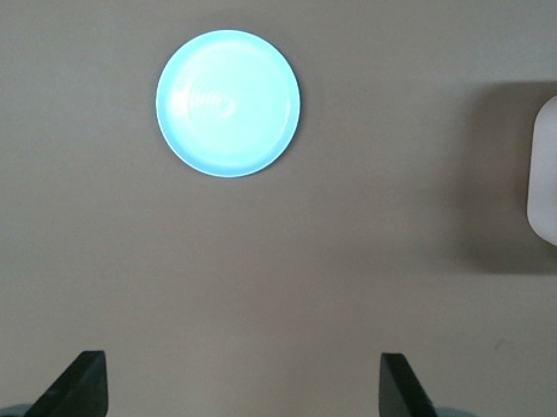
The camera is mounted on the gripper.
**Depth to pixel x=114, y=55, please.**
60.0 centimetres

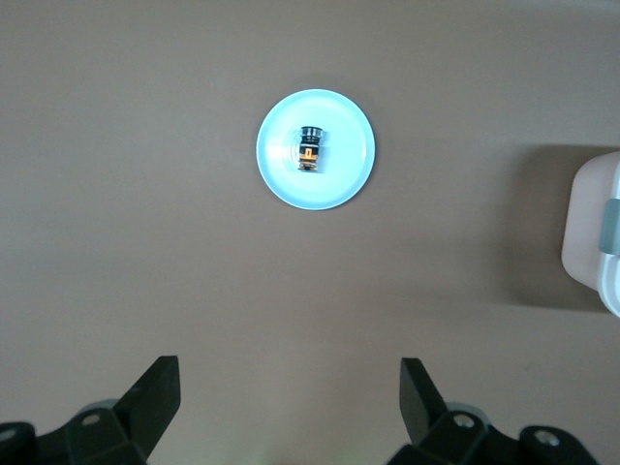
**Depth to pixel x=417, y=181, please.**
59.7 centimetres

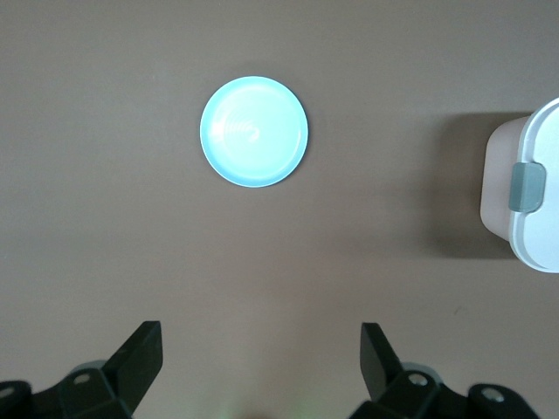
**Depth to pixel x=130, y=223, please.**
63.5 centimetres

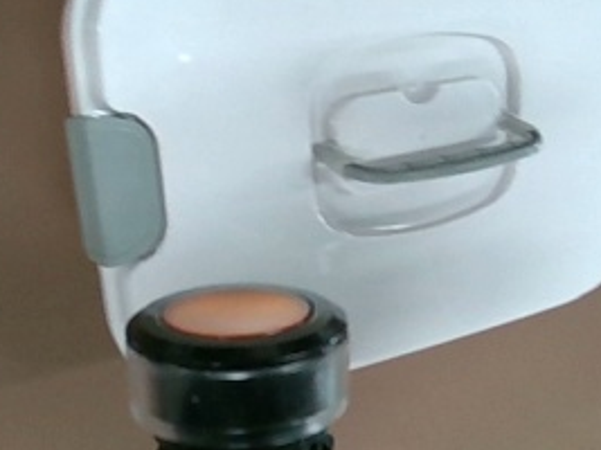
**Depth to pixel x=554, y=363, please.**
74.6 centimetres

